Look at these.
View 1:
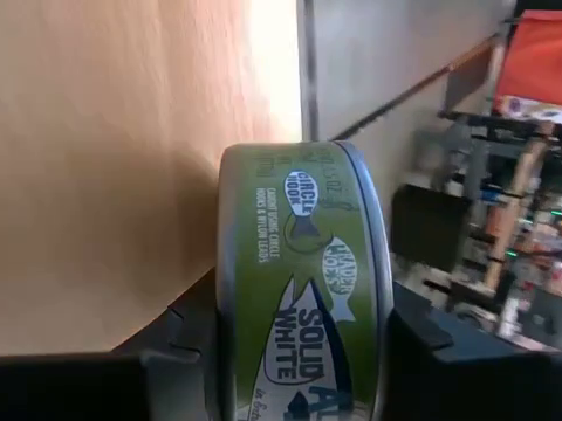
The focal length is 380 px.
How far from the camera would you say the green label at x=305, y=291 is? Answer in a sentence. I'd estimate 7.5 centimetres.
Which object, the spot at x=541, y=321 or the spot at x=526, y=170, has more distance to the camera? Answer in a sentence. That would be the spot at x=541, y=321.
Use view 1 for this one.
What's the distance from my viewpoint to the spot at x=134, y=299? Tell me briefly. Roughly 12.6 centimetres.
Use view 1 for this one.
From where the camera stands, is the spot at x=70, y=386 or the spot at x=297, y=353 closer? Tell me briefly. The spot at x=70, y=386, it seems.
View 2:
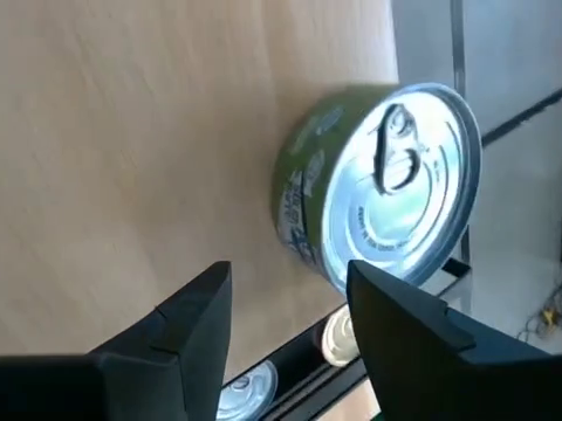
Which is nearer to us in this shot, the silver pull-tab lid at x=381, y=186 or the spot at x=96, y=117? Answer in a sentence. The closer one is the spot at x=96, y=117.
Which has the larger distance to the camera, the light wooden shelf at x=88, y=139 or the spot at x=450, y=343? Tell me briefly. The light wooden shelf at x=88, y=139, I'd say.
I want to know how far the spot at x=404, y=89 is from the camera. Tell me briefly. Estimated at 12.9 centimetres.
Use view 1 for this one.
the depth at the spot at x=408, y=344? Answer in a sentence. The depth is 6.9 centimetres.
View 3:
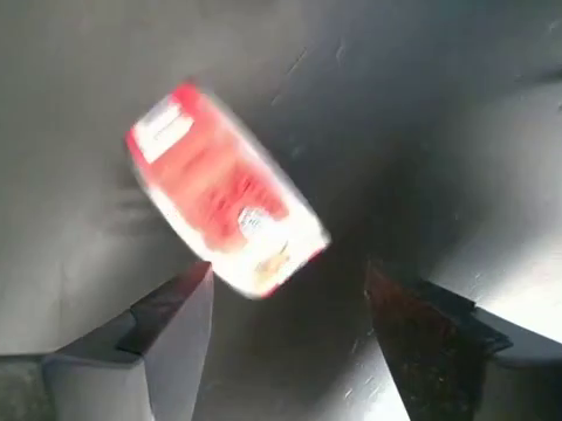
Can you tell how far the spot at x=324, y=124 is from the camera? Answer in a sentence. It's about 20.5 centimetres away.
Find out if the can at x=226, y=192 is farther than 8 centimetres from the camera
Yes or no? Yes.
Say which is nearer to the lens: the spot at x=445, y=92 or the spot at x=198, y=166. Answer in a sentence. The spot at x=198, y=166 is in front.
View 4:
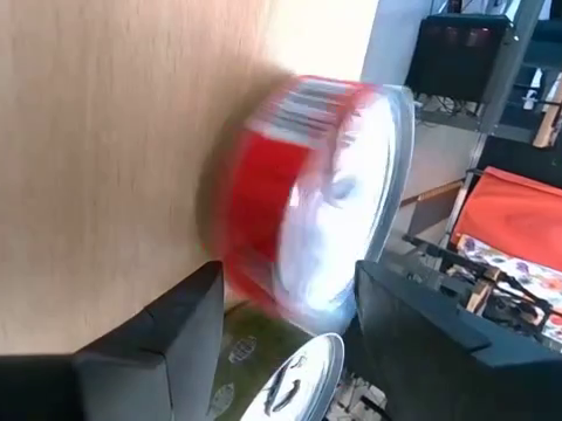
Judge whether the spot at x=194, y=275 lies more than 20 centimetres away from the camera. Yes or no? No.
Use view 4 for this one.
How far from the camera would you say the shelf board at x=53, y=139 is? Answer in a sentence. It's 8.4 centimetres away.
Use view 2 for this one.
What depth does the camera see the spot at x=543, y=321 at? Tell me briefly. 313.4 centimetres from the camera.
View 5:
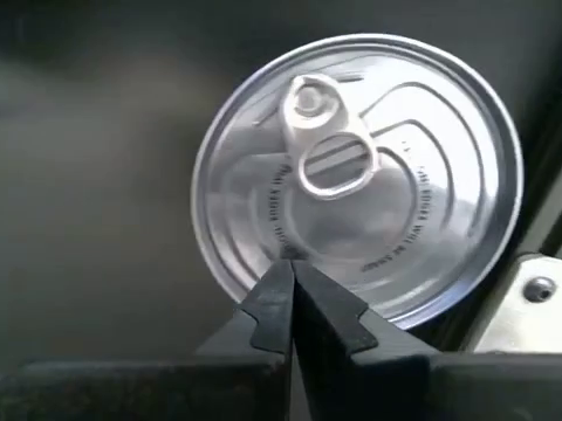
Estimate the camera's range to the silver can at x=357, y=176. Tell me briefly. Depth: 11.7 centimetres.
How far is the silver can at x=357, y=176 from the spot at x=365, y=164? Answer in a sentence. They're about 0.4 centimetres apart.
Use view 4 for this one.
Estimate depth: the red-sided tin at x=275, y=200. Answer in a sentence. That's 10.6 centimetres.
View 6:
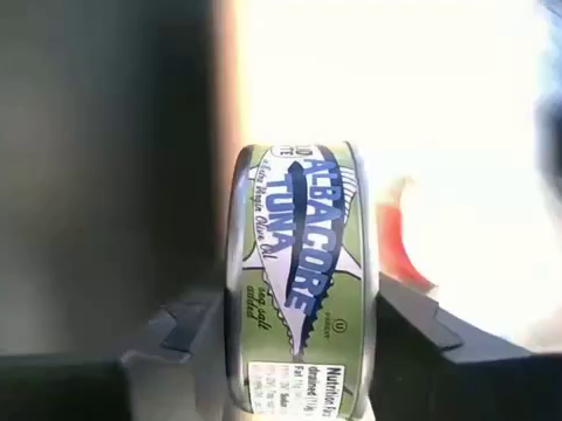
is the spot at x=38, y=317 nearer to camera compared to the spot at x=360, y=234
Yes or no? No.
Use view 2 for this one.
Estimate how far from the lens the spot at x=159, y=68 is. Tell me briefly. About 11.8 centimetres from the camera.
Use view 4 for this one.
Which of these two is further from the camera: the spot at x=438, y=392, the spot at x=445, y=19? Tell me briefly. The spot at x=445, y=19, by depth.
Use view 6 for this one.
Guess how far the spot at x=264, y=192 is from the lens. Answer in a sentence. It's 8.7 centimetres away.
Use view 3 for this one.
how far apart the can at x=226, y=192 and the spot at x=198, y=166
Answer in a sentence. I'd say 1.1 centimetres.
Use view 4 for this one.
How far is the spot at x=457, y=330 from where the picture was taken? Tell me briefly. About 6.7 centimetres from the camera.
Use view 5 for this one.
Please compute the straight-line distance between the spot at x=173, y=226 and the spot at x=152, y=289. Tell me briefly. Just about 3.0 centimetres.
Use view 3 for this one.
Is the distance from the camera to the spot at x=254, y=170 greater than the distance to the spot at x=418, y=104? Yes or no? No.
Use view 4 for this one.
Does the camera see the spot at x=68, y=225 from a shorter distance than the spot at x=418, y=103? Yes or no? Yes.
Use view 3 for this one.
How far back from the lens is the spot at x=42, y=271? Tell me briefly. Looks like 18.7 centimetres.
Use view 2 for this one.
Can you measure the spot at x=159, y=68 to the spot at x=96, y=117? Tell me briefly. Roughly 2.5 centimetres in a straight line.
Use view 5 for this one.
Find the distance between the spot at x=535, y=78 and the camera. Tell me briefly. Somewhere near 12.8 centimetres.
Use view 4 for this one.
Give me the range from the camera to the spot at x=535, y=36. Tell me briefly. Around 226.8 centimetres.
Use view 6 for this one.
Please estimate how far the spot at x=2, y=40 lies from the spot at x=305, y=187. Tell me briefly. roughly 30.2 centimetres
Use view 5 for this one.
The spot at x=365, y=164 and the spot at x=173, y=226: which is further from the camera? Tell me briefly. Probably the spot at x=173, y=226.
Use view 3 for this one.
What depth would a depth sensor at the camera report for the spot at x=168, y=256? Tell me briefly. Roughly 20.0 centimetres.
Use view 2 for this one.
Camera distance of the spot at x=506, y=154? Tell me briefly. Close to 213.2 centimetres.
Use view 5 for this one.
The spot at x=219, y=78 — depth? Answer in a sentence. That's 12.6 centimetres.
